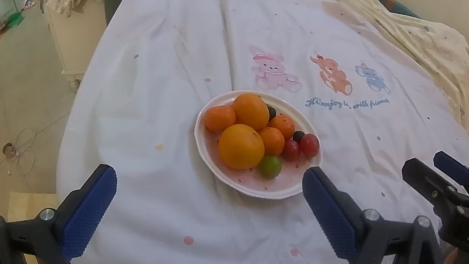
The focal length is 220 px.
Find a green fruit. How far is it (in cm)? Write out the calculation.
Position in the image: (270, 166)
Edge pixels: (270, 155), (270, 179)
Size in the image = 179 − 155 = 24 px
Physical size ≈ 3.2 cm
Distance from the camera = focal length × physical size ÷ size in the image = 220 × 3.2 ÷ 24 = 29.3 cm
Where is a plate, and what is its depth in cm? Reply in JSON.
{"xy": [250, 182], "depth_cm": 27.7}
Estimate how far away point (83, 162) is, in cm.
26.1
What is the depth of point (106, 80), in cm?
34.7
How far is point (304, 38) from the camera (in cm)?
58.4
